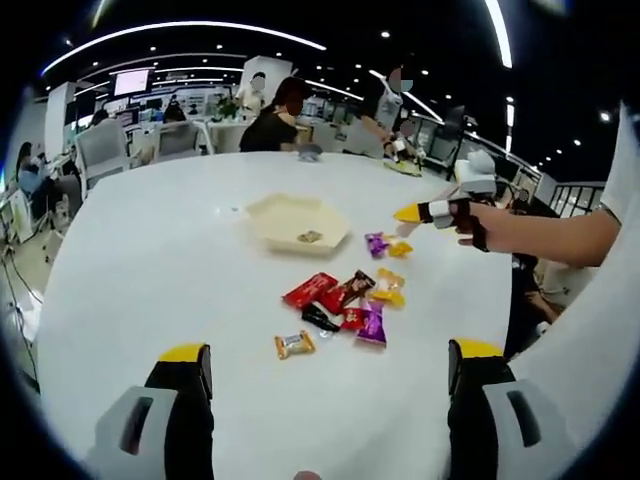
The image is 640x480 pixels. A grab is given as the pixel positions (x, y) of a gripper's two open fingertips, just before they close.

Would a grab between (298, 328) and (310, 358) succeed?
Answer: Yes

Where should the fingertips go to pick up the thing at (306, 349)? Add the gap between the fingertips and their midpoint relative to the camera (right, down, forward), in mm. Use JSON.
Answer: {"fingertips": [[289, 328], [300, 361]], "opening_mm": 45, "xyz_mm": [-36, 113, 223]}

